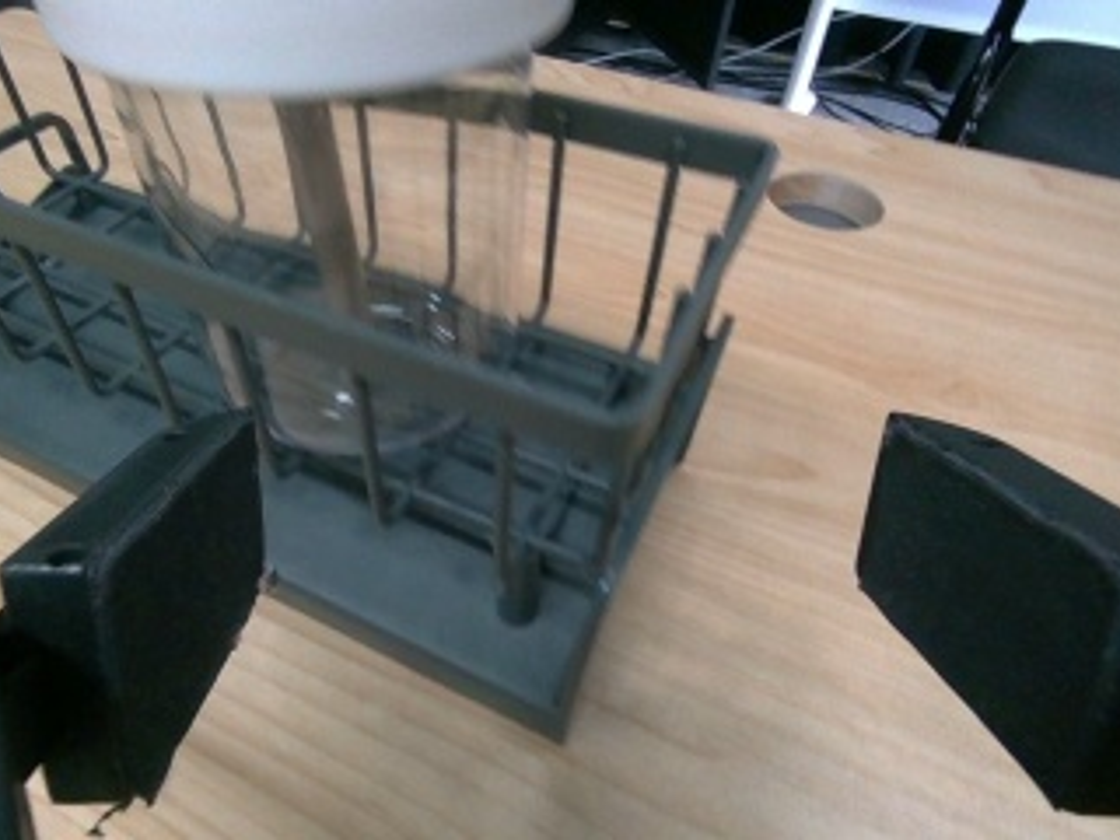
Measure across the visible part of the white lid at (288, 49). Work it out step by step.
Actual span ~ 6.4 cm
Edges: (64, 49), (526, 49)
Span in the image = 526 - 64 = 462 px
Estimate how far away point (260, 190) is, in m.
0.113
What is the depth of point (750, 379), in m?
0.256
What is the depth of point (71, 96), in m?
0.400
